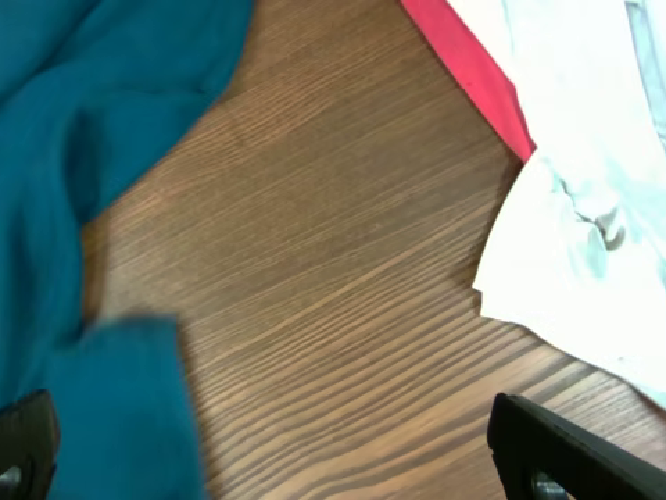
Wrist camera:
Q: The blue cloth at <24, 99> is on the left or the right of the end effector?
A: Left, as far as I can tell.
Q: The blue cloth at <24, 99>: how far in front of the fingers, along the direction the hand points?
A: Approximately 0.296 m.
